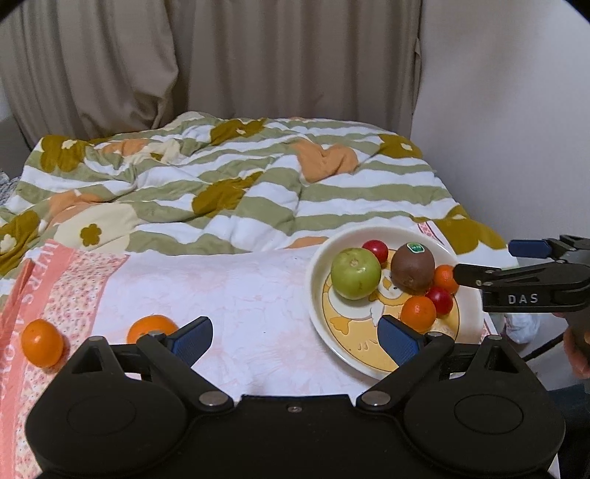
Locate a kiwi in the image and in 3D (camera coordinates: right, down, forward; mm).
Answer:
(413, 267), at (128, 12, 280)

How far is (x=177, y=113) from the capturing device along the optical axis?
1.120m

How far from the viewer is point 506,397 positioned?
4.9cm

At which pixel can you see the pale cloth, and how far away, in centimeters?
[240, 295], 29.9 centimeters

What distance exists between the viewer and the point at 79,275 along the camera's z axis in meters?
0.309

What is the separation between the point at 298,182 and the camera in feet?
2.433

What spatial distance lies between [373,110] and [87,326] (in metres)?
1.473

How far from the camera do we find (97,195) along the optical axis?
2.290 ft

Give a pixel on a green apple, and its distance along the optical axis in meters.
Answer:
(356, 273), 0.263 meters

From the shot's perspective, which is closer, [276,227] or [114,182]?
[276,227]

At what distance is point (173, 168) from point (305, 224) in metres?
0.460

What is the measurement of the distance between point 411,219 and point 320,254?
0.410 metres

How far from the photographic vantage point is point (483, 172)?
763 mm

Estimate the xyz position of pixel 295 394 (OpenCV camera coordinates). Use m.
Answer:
(0.000, 0.124, 0.227)

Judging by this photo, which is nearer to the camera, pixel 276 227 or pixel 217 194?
pixel 276 227

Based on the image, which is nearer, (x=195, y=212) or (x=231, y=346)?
(x=231, y=346)

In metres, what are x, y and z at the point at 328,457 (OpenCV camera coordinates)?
(0.006, 0.039, 0.043)

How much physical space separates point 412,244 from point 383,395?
0.264 meters

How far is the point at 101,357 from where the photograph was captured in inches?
2.86

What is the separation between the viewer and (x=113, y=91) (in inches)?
34.65
